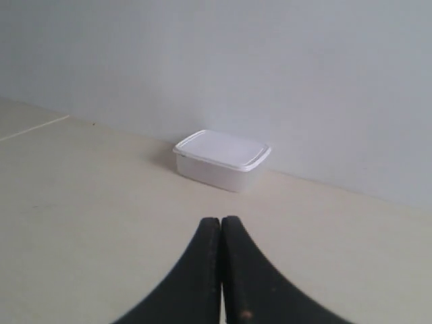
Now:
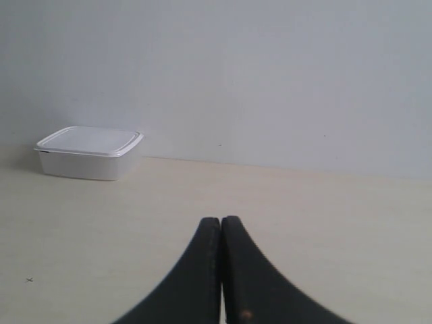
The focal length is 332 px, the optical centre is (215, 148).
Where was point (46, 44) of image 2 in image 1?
[194, 53]
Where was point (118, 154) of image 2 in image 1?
[247, 169]
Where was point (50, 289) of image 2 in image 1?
hidden
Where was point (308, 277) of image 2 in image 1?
out of view
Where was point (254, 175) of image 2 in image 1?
[393, 213]
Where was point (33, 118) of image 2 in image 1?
[172, 118]
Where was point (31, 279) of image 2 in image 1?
hidden
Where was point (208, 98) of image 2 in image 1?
[349, 120]
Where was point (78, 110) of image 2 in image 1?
[212, 116]
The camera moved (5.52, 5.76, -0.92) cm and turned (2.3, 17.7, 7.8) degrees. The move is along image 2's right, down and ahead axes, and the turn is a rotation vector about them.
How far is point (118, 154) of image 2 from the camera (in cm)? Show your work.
Same point in image 1: (247, 169)
Lens distortion: small
With the camera's turn undone = (247, 169) rotated by (-2.3, -17.7, -7.8) degrees = (147, 185)
Disparity in y = 185 − 154 = 31 px
Pixels from centre = 185 − 148 = 37 px
Depth = (focal length × move down − pixels from centre × move ahead) / disparity = (332 × 5.76 − 37 × (-0.92)) / 31 = (1912.32 − (-34.04)) / 31 = 1946.36 / 31 = 62.8 cm
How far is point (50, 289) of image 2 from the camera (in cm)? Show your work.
Same point in image 1: hidden, so can't triangulate
Depth by eye ≈ 40.1 cm
